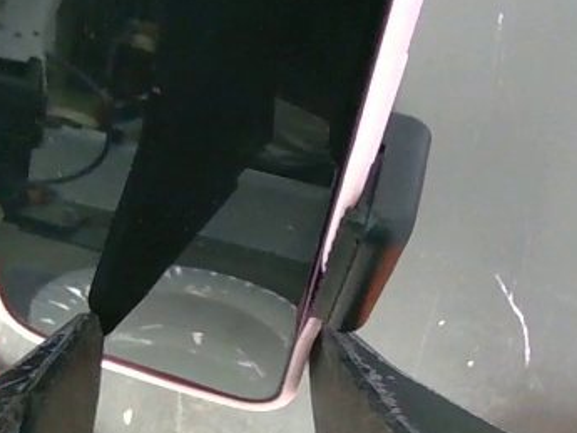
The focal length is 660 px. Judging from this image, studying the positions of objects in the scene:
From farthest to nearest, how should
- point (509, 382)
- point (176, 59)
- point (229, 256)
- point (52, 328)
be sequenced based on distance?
point (509, 382) → point (52, 328) → point (229, 256) → point (176, 59)

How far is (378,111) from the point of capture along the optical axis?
9.6cm

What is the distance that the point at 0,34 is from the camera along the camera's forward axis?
0.309 feet

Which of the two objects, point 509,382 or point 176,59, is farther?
point 509,382

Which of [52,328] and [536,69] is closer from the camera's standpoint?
[52,328]

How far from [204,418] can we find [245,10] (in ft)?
0.800

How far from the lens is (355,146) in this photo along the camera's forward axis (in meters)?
0.099

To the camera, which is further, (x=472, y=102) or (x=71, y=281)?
(x=472, y=102)

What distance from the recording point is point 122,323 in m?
0.142

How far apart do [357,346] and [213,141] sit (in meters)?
0.046

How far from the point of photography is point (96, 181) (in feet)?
0.370

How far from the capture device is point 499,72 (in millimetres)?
308

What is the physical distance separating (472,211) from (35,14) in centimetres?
24.3

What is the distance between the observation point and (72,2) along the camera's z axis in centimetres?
8.9

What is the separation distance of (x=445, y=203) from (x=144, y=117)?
0.222 m

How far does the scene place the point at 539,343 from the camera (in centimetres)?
29.5

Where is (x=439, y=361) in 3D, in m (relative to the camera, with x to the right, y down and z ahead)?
(0.066, 0.064, 0.295)

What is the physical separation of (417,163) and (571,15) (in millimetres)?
235

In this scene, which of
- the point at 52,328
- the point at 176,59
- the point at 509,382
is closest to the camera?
the point at 176,59

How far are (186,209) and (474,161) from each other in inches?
8.52

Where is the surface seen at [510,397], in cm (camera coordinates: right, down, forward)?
(9.6, 7.9, 29.3)

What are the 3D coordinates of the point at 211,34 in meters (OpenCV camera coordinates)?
(-0.011, -0.025, 0.089)

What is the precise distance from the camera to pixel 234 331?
0.446 ft
